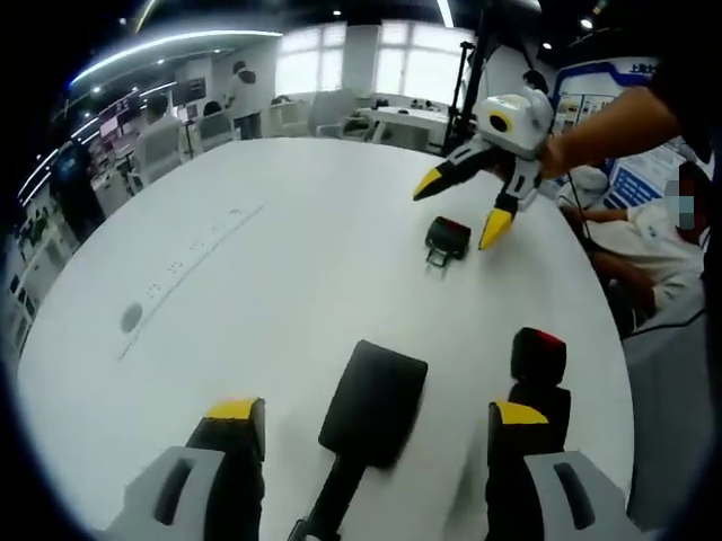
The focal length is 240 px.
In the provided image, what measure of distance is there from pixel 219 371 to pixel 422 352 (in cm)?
16.5

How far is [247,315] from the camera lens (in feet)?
0.634

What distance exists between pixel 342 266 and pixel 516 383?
0.196 meters

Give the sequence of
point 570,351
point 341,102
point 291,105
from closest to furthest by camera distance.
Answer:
point 570,351 → point 341,102 → point 291,105

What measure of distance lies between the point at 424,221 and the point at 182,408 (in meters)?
0.351

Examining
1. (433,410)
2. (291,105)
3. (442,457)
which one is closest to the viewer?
(442,457)

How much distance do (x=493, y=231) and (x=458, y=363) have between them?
0.137 meters

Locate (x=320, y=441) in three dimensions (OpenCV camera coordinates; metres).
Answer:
(-0.030, 0.088, 0.117)

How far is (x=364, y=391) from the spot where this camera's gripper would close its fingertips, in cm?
1.8

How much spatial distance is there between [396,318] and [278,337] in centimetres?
10.2

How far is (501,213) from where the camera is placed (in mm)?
216

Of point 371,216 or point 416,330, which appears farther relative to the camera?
point 371,216

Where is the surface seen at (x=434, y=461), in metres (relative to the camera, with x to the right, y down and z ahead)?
(0.042, 0.115, 0.127)

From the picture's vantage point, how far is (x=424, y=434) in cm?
14.0

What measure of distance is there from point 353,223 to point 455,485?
0.296 m

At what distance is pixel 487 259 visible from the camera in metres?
0.276

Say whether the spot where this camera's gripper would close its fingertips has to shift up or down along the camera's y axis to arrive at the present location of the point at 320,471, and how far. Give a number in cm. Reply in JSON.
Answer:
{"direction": "down", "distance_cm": 5.8}

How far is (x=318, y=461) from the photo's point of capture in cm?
12.3

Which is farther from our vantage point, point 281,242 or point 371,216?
point 371,216

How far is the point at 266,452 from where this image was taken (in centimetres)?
12.1

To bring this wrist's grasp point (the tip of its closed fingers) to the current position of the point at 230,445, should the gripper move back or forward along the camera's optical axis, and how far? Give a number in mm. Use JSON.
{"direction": "back", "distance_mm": 55}

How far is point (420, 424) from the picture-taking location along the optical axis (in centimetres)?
14.6

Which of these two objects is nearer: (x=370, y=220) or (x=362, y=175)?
(x=370, y=220)

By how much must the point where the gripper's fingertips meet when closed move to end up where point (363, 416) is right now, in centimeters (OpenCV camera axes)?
(-0.8, 1.4, 0.8)

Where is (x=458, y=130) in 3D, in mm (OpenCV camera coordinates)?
(324, -601, 704)

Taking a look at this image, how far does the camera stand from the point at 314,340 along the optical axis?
0.604 feet

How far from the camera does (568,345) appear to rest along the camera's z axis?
0.195m
